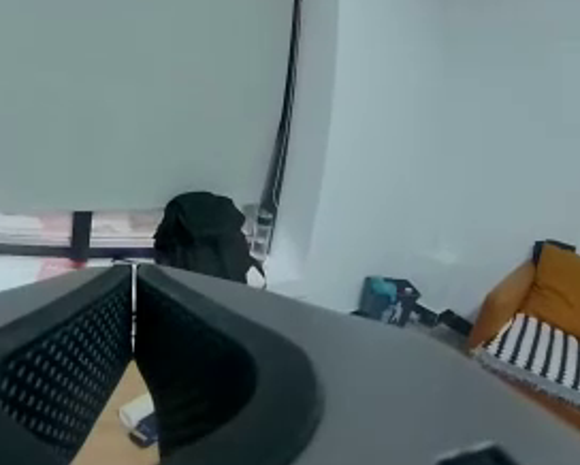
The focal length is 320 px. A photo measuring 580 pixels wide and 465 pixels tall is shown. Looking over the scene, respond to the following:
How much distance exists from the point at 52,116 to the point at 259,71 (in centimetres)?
88.7

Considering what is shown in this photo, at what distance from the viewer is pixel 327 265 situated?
163.0 centimetres

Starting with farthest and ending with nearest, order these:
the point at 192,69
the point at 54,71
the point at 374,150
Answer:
1. the point at 374,150
2. the point at 192,69
3. the point at 54,71

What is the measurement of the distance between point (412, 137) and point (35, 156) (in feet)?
5.778

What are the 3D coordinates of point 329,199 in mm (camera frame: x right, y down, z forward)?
(168, -135, 1468)

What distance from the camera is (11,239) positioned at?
946 millimetres

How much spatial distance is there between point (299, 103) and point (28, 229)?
1.294 metres

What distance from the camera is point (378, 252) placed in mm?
1886

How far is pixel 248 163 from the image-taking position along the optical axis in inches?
57.29

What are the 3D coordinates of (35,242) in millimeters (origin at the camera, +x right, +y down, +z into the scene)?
(-928, 105, 1002)

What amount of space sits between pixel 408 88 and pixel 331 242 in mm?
839

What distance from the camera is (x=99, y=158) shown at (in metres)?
0.978

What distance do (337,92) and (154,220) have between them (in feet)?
3.112

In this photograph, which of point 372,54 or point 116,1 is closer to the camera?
point 116,1

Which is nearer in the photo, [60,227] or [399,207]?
[60,227]

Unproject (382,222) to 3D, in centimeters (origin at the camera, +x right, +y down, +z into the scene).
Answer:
(47.1, -3.7, 180.4)

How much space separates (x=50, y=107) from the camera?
78.4cm

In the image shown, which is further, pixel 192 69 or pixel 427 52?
pixel 427 52

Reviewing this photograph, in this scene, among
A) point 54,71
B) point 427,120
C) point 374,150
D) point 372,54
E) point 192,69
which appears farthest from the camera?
point 427,120

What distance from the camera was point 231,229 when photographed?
4.278 ft

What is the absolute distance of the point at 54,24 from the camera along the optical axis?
676mm

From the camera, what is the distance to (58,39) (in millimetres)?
708

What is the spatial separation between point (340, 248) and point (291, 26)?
3.412 feet
